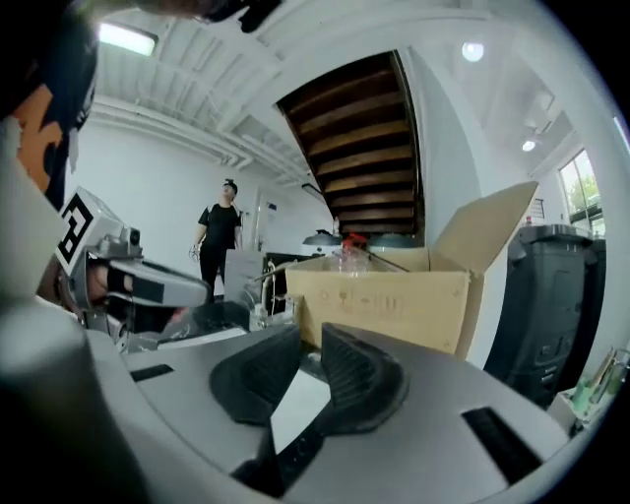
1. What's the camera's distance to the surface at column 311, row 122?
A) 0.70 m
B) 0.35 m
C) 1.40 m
C
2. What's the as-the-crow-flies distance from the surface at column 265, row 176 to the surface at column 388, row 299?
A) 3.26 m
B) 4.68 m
A
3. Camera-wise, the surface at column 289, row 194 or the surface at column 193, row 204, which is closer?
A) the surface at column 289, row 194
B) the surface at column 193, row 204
B
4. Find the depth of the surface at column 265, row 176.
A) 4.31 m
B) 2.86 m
B
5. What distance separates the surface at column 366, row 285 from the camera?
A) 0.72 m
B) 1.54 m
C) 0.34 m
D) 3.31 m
C
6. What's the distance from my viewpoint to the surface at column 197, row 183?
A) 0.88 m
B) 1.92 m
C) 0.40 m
B
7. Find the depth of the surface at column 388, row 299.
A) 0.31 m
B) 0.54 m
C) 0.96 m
A
